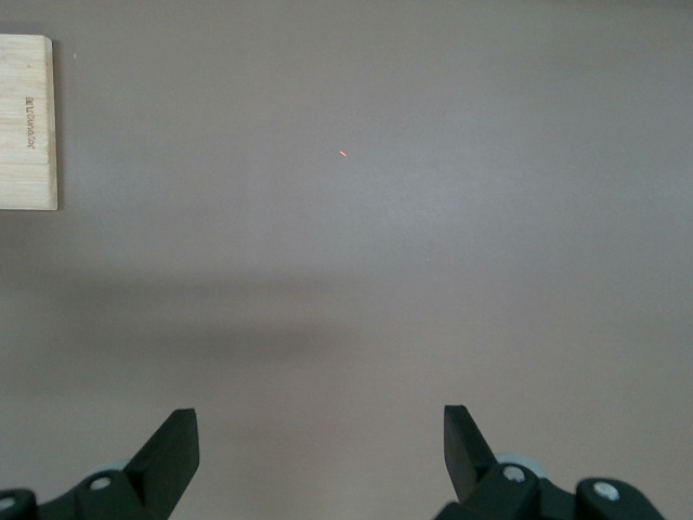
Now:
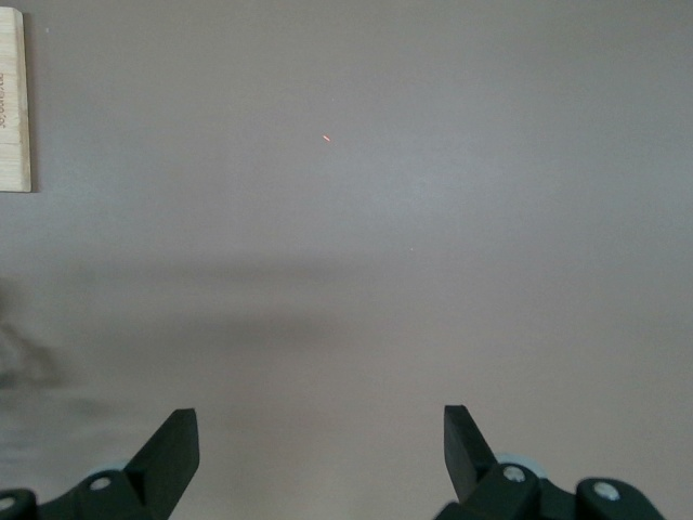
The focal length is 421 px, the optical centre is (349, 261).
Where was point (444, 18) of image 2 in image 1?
[454, 38]
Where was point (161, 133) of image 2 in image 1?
[184, 151]
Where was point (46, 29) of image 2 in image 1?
[74, 55]
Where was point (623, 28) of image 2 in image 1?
[625, 45]
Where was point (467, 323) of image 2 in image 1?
[482, 330]
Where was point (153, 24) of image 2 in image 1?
[175, 48]
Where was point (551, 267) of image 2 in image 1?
[563, 274]
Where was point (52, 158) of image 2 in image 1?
[78, 177]
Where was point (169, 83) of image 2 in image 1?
[191, 104]
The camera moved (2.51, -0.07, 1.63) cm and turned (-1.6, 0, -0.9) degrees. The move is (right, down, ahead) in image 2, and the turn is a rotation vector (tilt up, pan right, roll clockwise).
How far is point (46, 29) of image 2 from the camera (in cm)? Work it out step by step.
In image 1: (74, 55)
Lens distortion: small
With the camera's turn undone = (74, 55) rotated by (1.6, 0, 0.9) degrees = (73, 36)
Parallax in x = 73 − 46 = 27 px
Pixels from centre = 73 − 349 = -276 px
Depth = (focal length × move right − pixels from centre × move ahead) ÷ parallax = (421 × 2.51 − (-276) × 1.63) ÷ 27 = (1056.71 − (-449.88)) ÷ 27 = 1506.59 ÷ 27 = 55.8 cm
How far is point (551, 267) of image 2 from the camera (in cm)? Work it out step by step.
In image 1: (563, 274)
Lens distortion: small
With the camera's turn undone = (563, 274) rotated by (1.6, 0, 0.9) degrees = (563, 266)
Parallax in x = 563 − 551 = 12 px
Pixels from centre = 563 − 349 = 214 px
Depth = (focal length × move right − pixels from centre × move ahead) ÷ parallax = (421 × 2.51 − 214 × 1.63) ÷ 12 = (1056.71 − 348.82) ÷ 12 = 707.89 ÷ 12 = 59.0 cm
